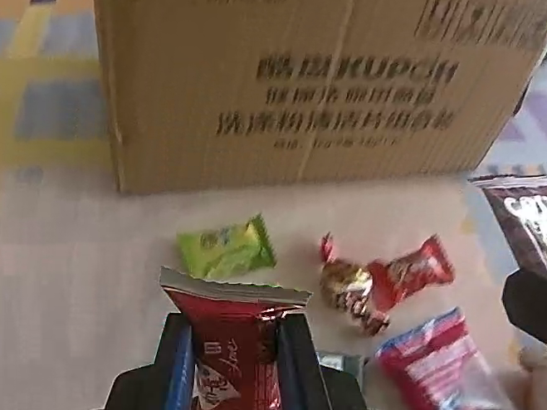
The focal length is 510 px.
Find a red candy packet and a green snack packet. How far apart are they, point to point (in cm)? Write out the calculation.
Red candy packet: pixel (233, 318), depth ≈ 11.4 cm
Green snack packet: pixel (229, 251), depth ≈ 24.4 cm
Gap across the image ≈ 0.3 cm
Depth gap = 24.4 − 11.4 = 13.0 cm
Total distance = √(gap across the image² + depth gap²) = √(0.3² + 13.0²) = 13.0 cm
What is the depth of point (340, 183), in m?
0.29
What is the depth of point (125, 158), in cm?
25.0
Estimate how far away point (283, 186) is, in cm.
29.0
